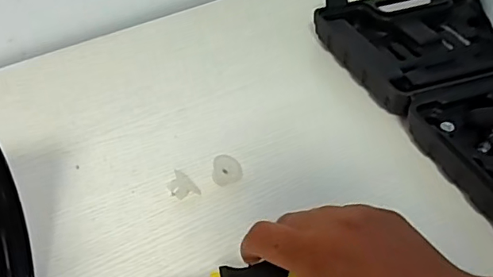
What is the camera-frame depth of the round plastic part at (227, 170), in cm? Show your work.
Edges: (224, 154), (224, 186)
Physical size across the view ≈ 2.6 cm
Apparent size = 186 - 154 = 32 px
Focal length ≈ 500 px
Depth = focal length · physical size / apparent size = 500 · 2.6 / 32 = 40.6 cm
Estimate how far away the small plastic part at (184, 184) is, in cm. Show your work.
Edges: (175, 170), (198, 195)
Physical size across the view ≈ 2.7 cm
Apparent size = √((198 - 175)² + (195 - 170)²) = 34 px
Depth = focal length · physical size / apparent size = 500 · 2.7 / 34 = 39.7 cm
